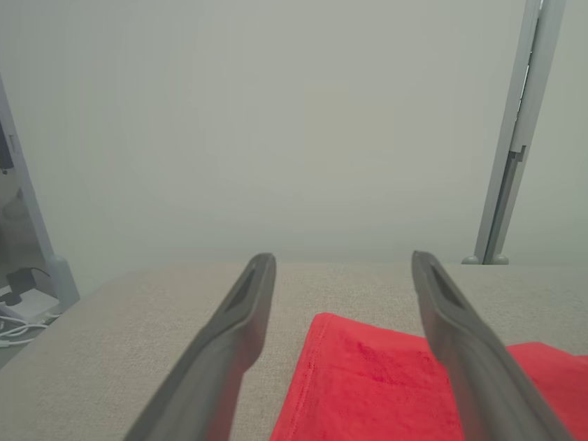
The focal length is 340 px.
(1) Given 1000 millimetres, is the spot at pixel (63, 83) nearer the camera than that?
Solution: Yes
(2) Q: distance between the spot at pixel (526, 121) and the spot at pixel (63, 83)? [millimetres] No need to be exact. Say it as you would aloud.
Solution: Nine hundred one millimetres
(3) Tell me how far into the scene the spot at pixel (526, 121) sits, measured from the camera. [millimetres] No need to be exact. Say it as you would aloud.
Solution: Six hundred forty-nine millimetres
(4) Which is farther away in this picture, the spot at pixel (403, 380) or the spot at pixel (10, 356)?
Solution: The spot at pixel (10, 356)
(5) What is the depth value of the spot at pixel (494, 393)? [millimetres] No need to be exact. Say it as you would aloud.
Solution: Fifty-four millimetres
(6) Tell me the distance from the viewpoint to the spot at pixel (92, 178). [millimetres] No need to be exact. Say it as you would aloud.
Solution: Seven hundred seventy-two millimetres
